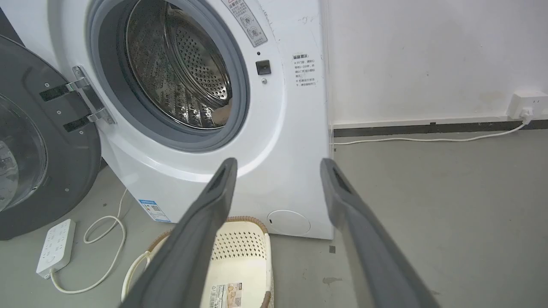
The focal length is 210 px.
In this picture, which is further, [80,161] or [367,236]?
[80,161]

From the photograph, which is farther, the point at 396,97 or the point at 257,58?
the point at 396,97

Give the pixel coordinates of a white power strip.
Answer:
[56, 246]

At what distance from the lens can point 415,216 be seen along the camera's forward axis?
0.590m

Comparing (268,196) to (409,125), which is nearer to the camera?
(268,196)

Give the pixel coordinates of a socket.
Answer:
(528,105)

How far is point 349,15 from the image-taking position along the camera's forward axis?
688mm

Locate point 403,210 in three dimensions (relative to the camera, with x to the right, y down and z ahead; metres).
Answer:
(0.391, 0.176, 0.613)

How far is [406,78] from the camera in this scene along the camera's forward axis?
29.82 inches

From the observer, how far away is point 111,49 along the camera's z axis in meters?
0.430

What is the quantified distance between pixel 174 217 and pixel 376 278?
2.397 ft

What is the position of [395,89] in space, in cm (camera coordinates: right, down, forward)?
(47.1, -23.4, 79.1)

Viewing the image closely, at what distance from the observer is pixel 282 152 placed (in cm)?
41.0

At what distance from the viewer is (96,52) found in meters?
0.400

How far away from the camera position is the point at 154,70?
0.608 m

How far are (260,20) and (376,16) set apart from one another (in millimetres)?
574

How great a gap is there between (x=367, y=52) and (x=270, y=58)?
573 mm

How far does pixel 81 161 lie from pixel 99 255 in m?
0.425

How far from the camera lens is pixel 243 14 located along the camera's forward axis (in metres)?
0.303
